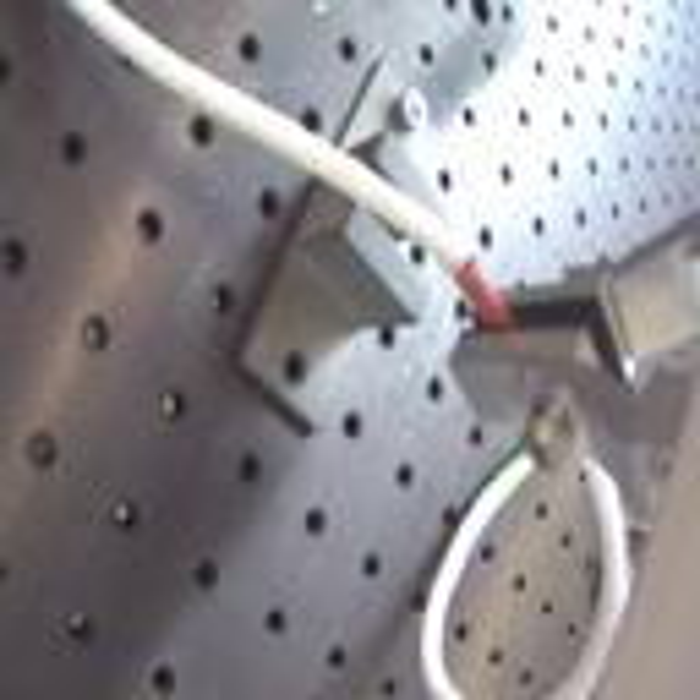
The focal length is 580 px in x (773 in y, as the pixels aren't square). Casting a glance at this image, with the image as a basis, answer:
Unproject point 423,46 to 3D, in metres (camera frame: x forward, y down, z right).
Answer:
(0.190, -0.081, 0.024)

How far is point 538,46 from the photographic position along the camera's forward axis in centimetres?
22.5

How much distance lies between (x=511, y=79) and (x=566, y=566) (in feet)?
0.511

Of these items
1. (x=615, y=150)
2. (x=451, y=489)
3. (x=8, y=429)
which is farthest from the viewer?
(x=615, y=150)

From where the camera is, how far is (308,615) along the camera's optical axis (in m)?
0.159

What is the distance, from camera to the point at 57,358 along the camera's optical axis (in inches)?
4.72

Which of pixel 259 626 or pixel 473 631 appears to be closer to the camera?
pixel 259 626

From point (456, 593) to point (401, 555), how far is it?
0.029m

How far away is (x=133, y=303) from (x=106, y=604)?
55 mm

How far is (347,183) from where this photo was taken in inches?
4.81

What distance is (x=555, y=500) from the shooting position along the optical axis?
22.8 cm

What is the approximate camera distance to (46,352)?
118mm

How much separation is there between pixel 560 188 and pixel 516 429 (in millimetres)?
81

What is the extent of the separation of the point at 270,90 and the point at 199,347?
57 millimetres

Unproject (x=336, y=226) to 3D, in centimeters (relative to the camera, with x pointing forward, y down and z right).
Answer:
(13.7, -2.3, -0.5)

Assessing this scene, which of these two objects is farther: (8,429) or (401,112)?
(401,112)

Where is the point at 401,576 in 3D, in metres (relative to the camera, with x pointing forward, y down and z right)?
(0.179, 0.054, 0.015)

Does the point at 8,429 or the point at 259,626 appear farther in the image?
the point at 259,626

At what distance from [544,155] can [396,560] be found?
0.137 m

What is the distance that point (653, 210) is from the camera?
0.287m

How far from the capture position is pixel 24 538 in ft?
0.376

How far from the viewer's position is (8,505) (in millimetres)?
112

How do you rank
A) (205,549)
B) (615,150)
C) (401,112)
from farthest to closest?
(615,150), (401,112), (205,549)
